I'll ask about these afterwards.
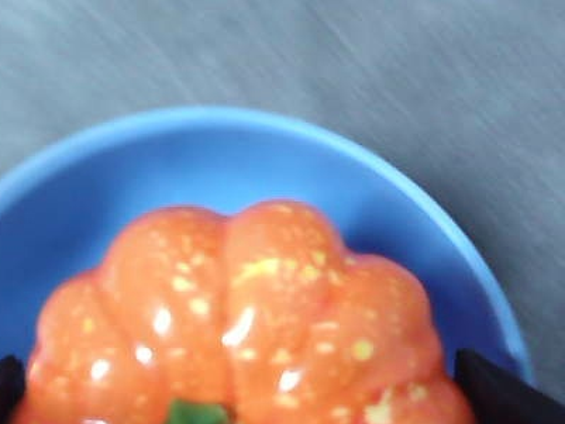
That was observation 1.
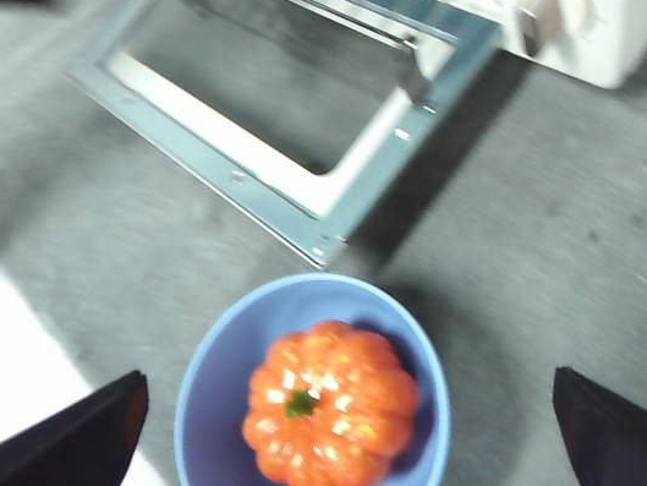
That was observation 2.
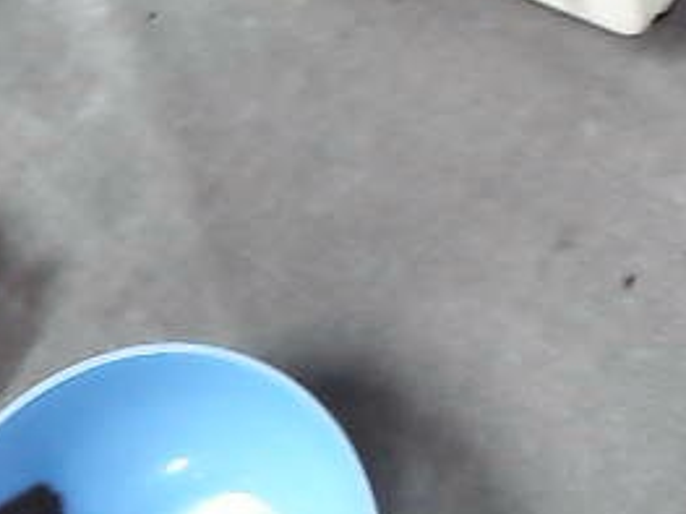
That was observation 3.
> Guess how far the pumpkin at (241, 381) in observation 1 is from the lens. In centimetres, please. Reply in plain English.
The pumpkin at (241, 381) in observation 1 has a depth from the camera of 9.1 centimeters.
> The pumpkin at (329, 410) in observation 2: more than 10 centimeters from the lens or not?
Yes.
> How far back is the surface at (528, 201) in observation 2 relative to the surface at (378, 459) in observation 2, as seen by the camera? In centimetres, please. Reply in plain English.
With the surface at (378, 459) in observation 2 set to zero depth, the surface at (528, 201) in observation 2 sits at 6.1 centimeters.
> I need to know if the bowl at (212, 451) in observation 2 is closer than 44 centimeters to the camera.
Yes.
